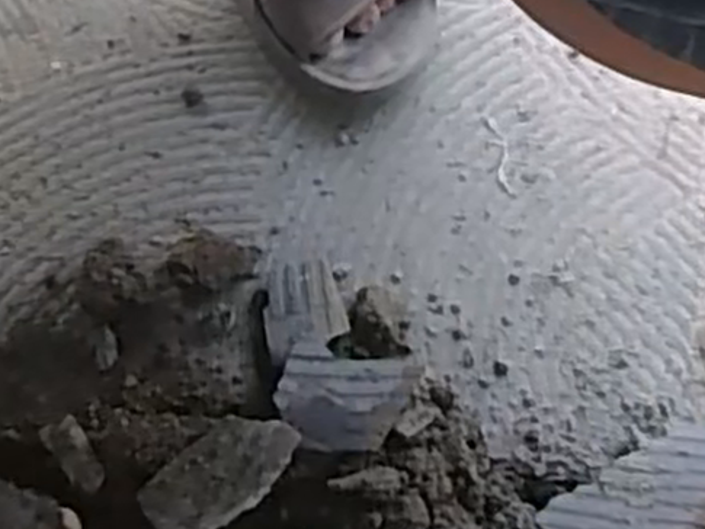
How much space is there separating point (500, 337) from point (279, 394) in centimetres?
12.2

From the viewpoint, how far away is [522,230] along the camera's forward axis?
0.591 m

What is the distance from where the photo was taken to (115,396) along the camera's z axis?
53.5cm

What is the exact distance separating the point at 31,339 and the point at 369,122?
21.8cm

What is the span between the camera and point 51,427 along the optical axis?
1.698 feet

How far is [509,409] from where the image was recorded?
1.824 feet

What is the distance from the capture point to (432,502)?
52.4 centimetres

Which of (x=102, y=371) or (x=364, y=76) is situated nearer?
(x=102, y=371)

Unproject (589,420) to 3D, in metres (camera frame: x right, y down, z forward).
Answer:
(0.116, 0.077, 0.556)

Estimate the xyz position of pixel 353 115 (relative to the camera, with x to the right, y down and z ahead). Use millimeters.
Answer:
(0, -83, 604)

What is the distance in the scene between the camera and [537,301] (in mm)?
578

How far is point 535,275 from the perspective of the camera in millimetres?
583

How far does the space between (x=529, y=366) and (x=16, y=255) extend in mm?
272

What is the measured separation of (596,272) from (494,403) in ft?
0.303

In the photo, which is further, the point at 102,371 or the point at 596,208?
the point at 596,208

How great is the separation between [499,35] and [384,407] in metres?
0.236

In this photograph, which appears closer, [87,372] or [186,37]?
[87,372]

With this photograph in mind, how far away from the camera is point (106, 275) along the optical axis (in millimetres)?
533

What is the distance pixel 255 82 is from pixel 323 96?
0.130 ft

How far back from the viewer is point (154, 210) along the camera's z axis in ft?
1.884

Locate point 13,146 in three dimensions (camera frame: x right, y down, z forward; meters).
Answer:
(-0.186, -0.065, 0.578)
